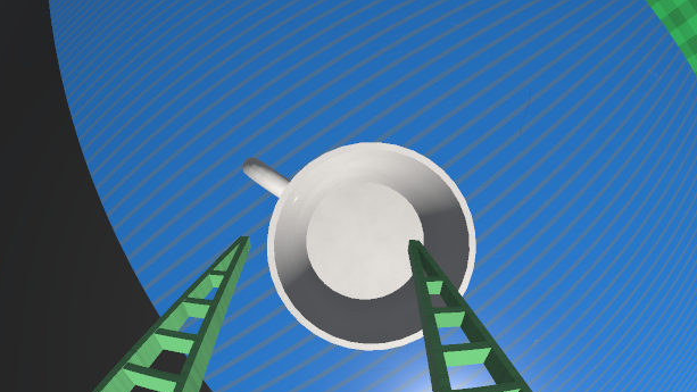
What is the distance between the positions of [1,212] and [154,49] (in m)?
1.826

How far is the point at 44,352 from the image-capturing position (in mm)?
988

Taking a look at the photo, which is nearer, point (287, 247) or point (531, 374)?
point (287, 247)

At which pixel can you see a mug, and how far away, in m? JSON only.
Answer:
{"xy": [363, 241], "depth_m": 0.228}

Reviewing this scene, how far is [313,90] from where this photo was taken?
24.4cm

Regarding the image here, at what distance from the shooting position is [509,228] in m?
0.231

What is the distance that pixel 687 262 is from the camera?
0.222 metres

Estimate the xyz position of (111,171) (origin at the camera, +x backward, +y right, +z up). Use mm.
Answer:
(-241, -206, 22)

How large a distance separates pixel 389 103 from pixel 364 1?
3.91 inches

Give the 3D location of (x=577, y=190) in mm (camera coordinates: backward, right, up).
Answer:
(-233, 190, 4)

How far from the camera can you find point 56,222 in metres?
1.052

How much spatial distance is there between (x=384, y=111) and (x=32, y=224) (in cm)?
170.6

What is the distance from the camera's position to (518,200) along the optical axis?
23.3 centimetres

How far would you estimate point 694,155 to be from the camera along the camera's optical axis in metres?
0.233

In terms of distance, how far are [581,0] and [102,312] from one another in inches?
62.04

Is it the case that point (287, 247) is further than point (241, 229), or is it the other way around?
point (241, 229)

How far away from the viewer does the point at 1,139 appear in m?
1.108
